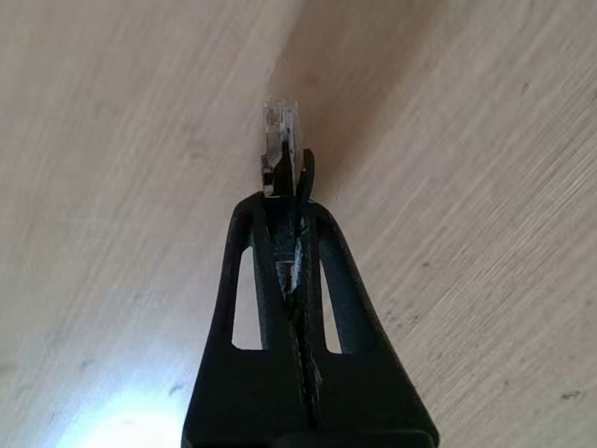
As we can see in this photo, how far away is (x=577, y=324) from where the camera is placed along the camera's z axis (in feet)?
0.512

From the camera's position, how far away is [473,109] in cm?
12.0

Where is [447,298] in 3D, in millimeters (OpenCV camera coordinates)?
(45, 23, 148)

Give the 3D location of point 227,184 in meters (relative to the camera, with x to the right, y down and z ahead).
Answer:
(-0.020, -0.011, 0.126)

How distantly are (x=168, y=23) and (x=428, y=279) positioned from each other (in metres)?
0.101

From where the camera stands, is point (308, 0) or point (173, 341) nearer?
point (308, 0)

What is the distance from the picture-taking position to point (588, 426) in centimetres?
17.3

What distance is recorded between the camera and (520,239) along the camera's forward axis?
143mm

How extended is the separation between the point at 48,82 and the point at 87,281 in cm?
6.0

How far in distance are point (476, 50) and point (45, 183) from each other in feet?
0.384

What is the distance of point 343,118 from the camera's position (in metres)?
0.120

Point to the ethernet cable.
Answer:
(281, 137)

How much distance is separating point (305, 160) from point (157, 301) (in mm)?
64

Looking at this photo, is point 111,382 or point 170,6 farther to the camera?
point 111,382

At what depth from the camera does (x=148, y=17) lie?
0.352 ft

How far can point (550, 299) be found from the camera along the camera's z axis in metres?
0.152

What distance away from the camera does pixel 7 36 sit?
107 millimetres
